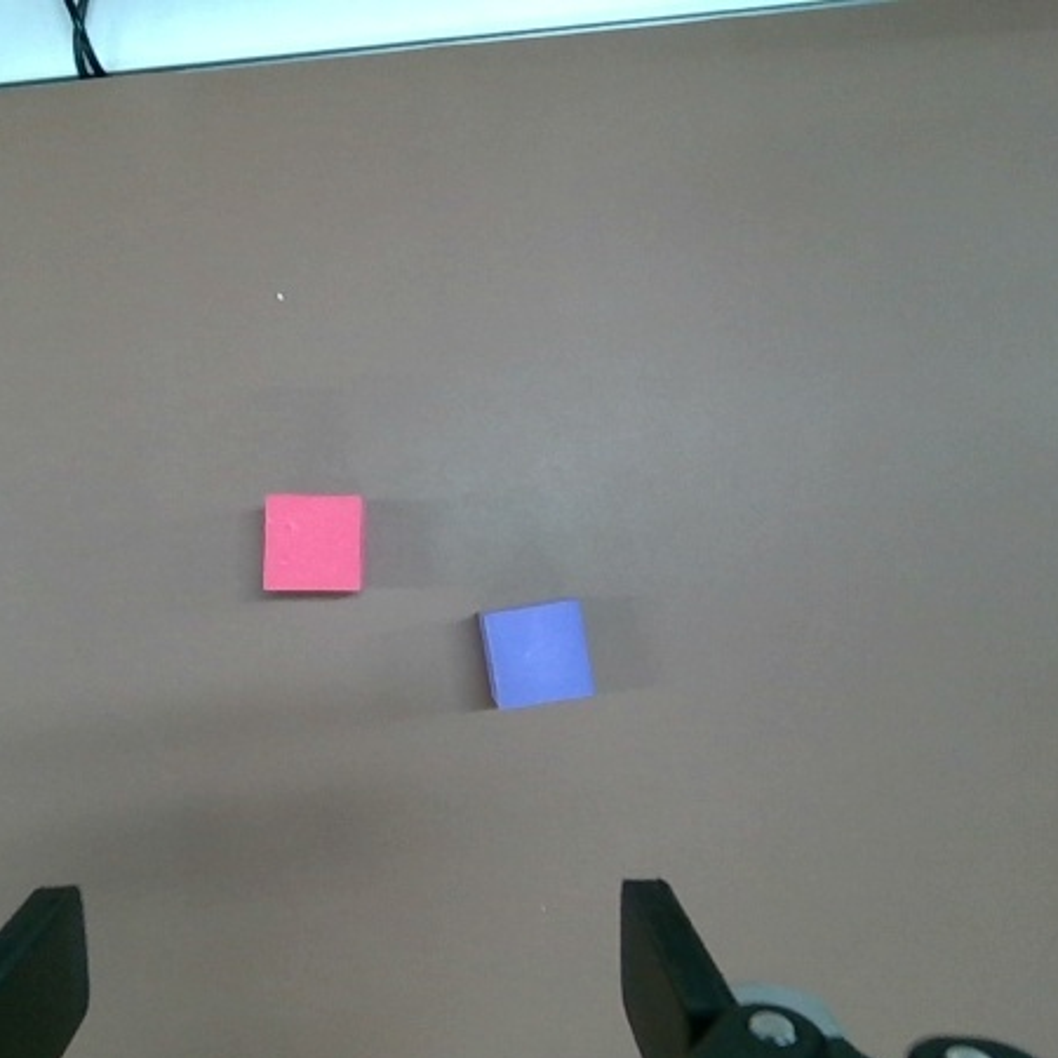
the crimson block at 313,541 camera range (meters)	0.560
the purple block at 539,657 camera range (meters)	0.558
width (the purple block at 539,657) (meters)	0.060
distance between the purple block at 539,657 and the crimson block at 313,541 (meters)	0.155
